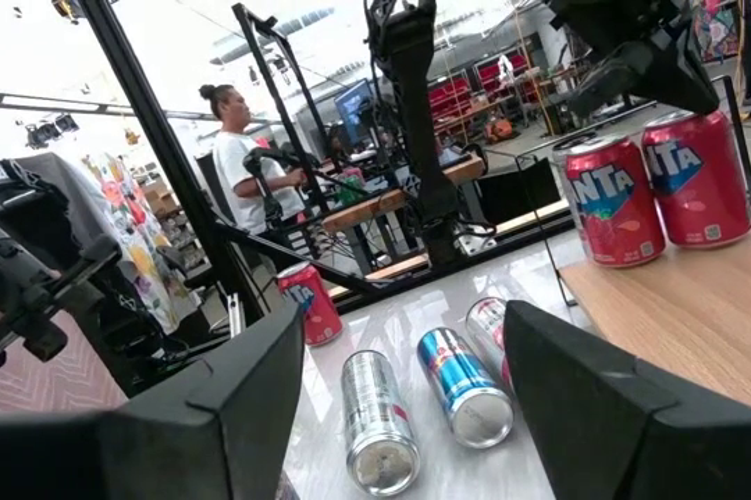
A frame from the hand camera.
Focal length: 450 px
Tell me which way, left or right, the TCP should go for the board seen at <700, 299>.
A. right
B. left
A.
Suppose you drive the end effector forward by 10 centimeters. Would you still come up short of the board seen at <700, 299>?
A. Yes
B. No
A.
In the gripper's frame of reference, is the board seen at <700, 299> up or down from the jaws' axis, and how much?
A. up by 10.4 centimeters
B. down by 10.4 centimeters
B.
